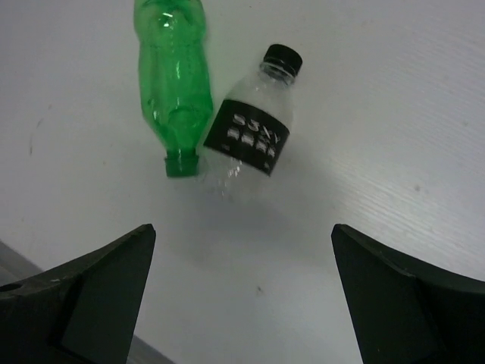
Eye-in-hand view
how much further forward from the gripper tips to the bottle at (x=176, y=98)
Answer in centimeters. 14.4 centimeters.
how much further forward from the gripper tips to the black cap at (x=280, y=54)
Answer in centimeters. 15.3 centimeters.
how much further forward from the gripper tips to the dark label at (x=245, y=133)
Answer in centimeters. 9.3 centimeters.
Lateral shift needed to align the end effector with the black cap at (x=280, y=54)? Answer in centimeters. Right by 3.1 centimeters.
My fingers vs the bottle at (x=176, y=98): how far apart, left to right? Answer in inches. Left by 2.2 inches.
